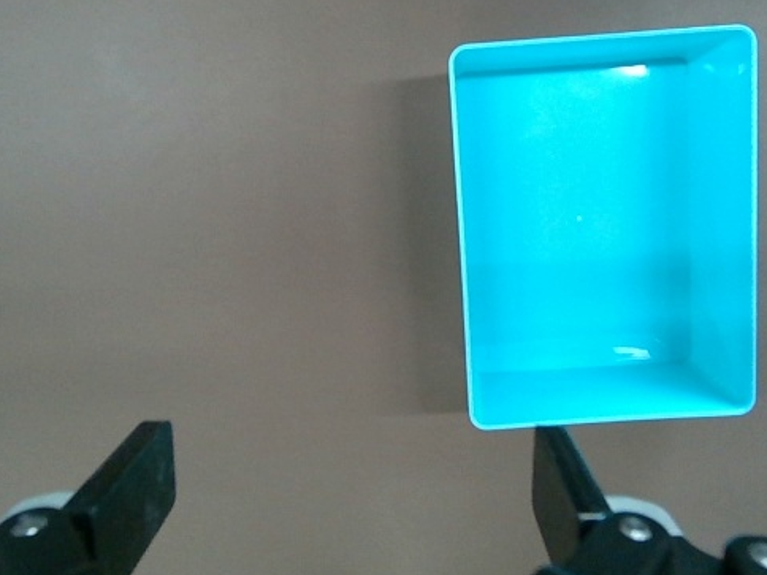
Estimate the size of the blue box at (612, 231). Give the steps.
Physical span ≈ 31.8 cm
Edge pixels: (601, 36), (623, 418)
Span in pixels = √((623 - 601)² + (418 - 36)²) = 383 px
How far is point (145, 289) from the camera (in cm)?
61.6
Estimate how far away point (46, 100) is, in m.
0.597
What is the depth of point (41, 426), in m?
0.637
